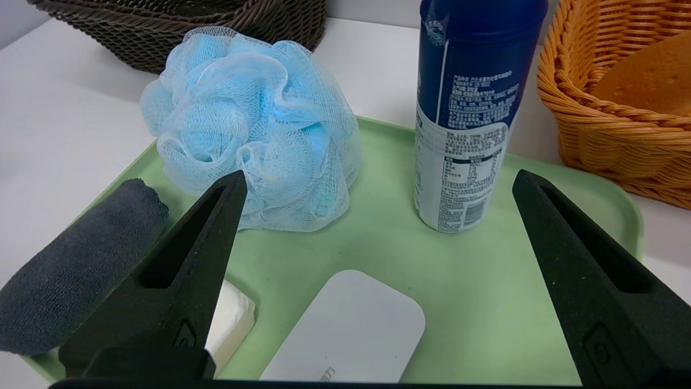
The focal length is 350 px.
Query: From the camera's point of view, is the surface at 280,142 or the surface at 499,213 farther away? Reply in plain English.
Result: Farther: the surface at 499,213
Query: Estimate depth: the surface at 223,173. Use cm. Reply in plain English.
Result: Estimated at 18.3 centimetres.
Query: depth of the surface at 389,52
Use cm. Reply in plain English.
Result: Roughly 38.9 centimetres.
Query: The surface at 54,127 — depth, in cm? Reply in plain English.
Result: 38.9 centimetres, roughly.
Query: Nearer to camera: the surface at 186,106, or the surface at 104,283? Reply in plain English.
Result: Closer: the surface at 186,106
